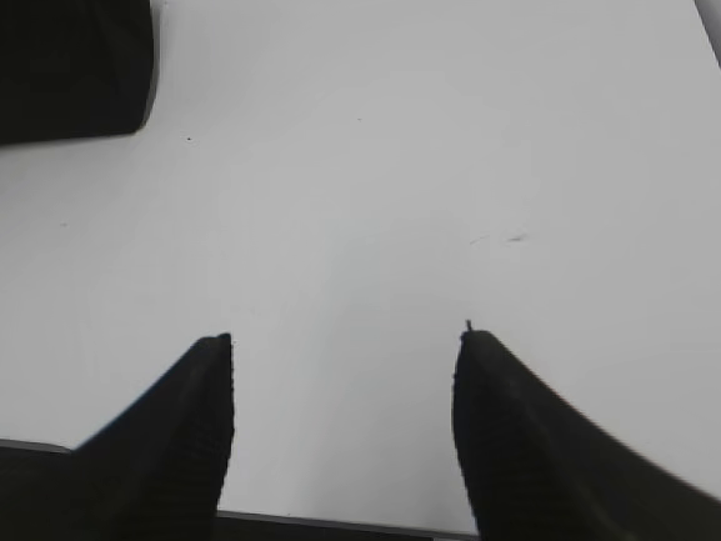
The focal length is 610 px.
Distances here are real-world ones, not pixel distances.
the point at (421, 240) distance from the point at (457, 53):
183 millimetres
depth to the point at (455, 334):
346 millimetres
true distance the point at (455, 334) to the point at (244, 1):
336 millimetres
